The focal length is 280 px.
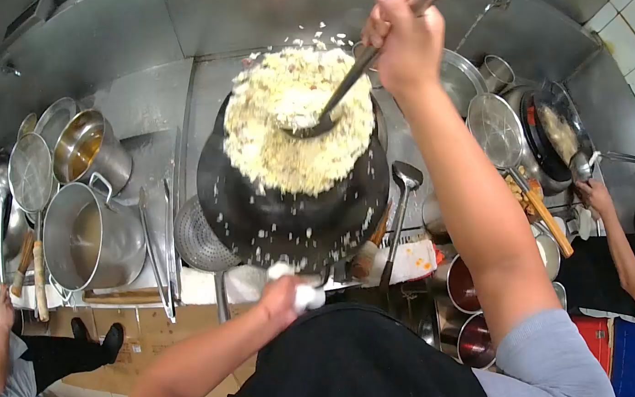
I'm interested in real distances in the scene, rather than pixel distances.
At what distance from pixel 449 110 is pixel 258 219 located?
0.528 m

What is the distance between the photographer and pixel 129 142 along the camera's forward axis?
32.22 inches

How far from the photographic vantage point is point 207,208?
2.013 feet

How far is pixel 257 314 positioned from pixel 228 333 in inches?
2.43

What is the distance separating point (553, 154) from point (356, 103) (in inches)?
38.90

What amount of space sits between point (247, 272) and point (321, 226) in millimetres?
234

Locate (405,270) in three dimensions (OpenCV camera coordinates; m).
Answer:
(0.252, 0.208, 0.770)

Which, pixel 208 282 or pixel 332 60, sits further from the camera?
pixel 208 282

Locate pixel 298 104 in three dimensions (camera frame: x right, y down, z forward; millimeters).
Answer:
(-45, -212, 614)

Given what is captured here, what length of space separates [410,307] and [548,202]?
82.6cm

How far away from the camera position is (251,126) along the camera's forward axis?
65.7cm

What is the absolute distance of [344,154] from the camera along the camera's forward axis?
0.706 metres

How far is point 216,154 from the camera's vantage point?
25.59 inches

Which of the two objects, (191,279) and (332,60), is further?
(191,279)

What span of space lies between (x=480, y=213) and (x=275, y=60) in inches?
19.06

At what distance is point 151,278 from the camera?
70.0 centimetres

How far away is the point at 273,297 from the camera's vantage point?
475 mm

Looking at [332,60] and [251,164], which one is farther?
[251,164]

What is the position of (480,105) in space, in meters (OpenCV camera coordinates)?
(0.514, -0.307, 0.759)

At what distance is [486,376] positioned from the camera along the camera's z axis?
193 mm

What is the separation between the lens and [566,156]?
84.6cm
